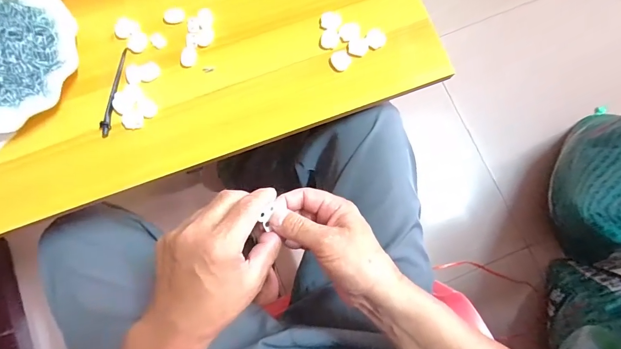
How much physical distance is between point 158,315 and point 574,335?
30.12 inches

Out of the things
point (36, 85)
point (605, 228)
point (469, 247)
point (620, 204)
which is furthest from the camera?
point (469, 247)

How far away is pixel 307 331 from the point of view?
1.332 ft

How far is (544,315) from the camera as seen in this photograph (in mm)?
751

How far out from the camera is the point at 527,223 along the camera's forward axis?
86.3 centimetres

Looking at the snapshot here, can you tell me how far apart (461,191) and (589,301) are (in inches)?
14.79

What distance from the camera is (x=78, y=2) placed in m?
0.383

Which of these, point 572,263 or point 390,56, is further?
point 572,263

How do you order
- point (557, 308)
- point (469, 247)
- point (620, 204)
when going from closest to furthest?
point (620, 204) → point (557, 308) → point (469, 247)

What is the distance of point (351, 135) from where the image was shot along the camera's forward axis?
1.314 ft

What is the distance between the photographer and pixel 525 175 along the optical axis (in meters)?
0.945

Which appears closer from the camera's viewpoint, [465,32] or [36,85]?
[36,85]

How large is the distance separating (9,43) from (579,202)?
0.936 metres

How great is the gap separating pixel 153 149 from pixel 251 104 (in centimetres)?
12.2

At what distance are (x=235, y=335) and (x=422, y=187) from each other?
2.696ft

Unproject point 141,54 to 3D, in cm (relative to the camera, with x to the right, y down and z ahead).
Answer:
(-19.6, -13.9, 38.8)

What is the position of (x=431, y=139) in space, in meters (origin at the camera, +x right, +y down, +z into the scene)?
(0.371, -0.109, 1.023)

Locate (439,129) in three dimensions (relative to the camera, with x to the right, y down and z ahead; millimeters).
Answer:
(384, -134, 997)

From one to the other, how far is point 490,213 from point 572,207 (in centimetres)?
20.7

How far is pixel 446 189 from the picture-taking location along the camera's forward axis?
3.325ft

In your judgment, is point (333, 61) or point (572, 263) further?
point (572, 263)

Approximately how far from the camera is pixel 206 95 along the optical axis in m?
0.383

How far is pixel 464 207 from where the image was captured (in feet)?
3.177
